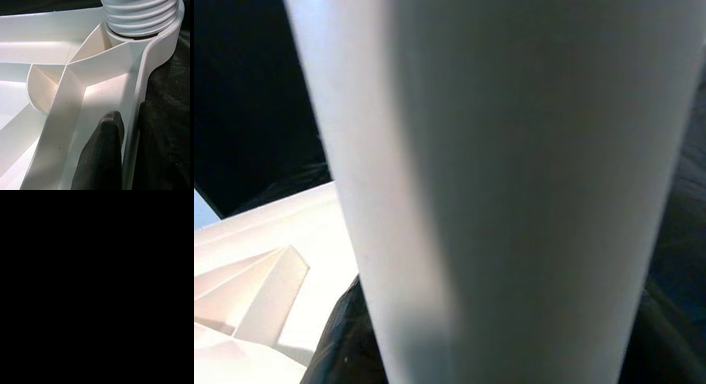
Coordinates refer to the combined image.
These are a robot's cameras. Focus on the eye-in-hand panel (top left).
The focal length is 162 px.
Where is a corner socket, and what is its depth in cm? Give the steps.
Location: (141, 17)
Endpoints: (105, 18), (169, 18)
Size in pixels = 169 - 105 = 64 px
True size ≈ 4.3 cm
Depth = focal length · true size / size in pixels = 162 · 4.3 / 64 = 10.9 cm
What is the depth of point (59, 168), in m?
0.12
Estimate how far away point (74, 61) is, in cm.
13.0
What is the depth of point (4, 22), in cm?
19.5
